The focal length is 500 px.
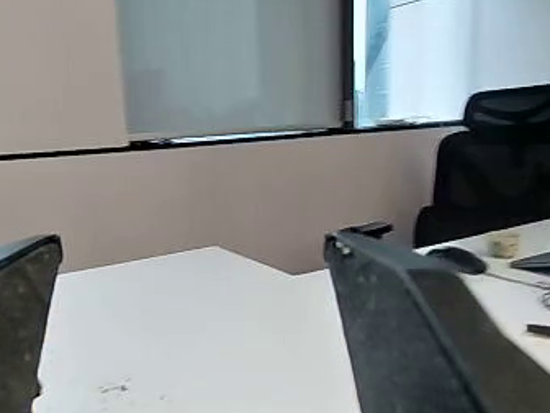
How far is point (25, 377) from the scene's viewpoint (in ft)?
0.262

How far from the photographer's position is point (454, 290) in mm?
73

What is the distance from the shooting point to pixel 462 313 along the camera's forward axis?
0.227 ft

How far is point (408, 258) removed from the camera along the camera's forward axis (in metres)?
0.082

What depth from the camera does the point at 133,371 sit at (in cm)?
53.6

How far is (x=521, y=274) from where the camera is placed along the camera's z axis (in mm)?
844

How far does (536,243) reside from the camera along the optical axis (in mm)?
1018
